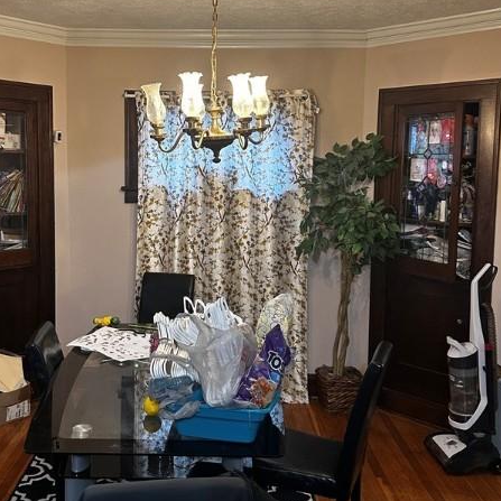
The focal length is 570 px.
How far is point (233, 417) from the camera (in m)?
1.940
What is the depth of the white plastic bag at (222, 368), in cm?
191.3
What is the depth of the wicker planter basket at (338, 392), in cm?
379.7
